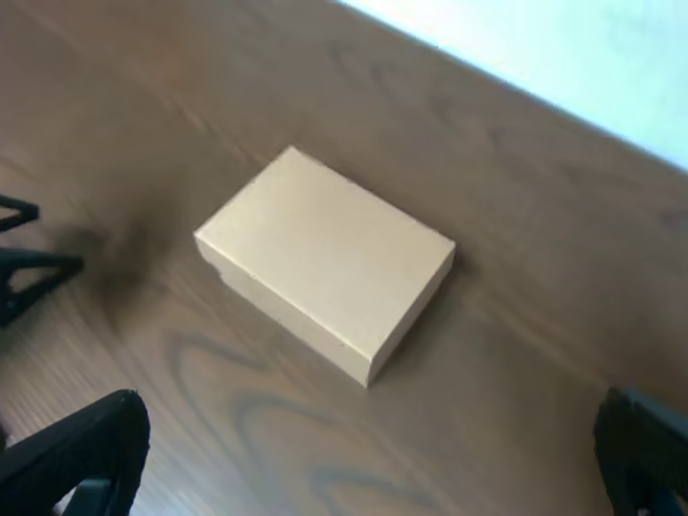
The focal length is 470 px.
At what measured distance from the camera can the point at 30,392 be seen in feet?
1.51

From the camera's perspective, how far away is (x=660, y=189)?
57.3cm

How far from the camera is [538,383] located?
45.4 cm

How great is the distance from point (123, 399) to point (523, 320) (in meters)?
0.46

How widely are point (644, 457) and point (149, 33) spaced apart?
2.758 feet

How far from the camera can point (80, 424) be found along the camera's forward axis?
0.261 feet

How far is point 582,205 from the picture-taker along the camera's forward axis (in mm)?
562

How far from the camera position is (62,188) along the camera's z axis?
1.910 ft

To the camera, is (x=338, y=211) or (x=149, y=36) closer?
(x=338, y=211)

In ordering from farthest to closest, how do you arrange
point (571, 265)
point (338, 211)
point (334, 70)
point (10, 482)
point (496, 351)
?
point (334, 70) → point (571, 265) → point (496, 351) → point (338, 211) → point (10, 482)

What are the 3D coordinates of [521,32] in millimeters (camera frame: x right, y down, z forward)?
(242, -308, 619)

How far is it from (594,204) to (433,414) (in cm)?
33.7

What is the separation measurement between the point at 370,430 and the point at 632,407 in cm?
38.0

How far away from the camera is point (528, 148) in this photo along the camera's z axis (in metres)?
0.61

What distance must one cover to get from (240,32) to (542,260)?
0.57 meters

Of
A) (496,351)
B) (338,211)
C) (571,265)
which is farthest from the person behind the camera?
(571,265)

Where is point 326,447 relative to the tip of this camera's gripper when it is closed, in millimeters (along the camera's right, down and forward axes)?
(-20, 140, 334)

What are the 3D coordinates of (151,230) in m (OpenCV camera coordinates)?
(-0.223, -0.033, 0.550)

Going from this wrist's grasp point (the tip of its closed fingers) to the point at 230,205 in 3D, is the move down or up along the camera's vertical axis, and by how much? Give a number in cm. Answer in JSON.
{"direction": "up", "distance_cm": 8.3}

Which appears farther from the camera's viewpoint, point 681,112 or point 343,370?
point 681,112

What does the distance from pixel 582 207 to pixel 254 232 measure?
403 millimetres

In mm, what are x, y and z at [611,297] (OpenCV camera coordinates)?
(296, 44, 499)

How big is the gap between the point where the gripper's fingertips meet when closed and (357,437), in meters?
0.36

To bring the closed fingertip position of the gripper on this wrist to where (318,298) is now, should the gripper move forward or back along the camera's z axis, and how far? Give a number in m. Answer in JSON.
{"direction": "forward", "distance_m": 0.296}

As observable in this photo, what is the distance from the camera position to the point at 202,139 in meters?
0.62

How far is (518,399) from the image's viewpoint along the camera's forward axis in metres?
0.45
